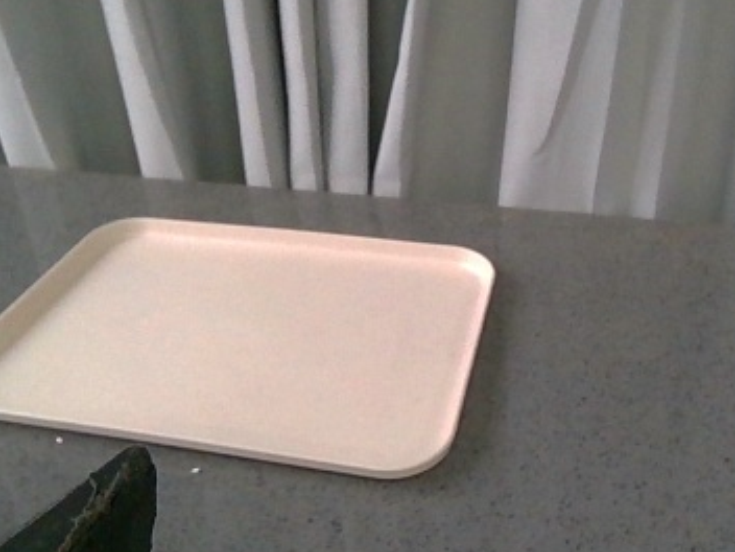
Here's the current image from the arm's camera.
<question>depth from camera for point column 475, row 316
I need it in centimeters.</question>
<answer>54.0</answer>
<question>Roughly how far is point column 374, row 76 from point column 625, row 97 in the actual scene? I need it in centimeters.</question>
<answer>19.5</answer>
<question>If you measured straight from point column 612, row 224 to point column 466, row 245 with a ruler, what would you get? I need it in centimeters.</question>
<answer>12.3</answer>
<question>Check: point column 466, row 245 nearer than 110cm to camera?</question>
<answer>Yes</answer>
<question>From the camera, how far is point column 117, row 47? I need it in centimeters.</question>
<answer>69.6</answer>
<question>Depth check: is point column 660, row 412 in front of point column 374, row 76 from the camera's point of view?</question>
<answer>Yes</answer>
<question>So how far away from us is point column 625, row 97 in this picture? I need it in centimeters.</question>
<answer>58.8</answer>
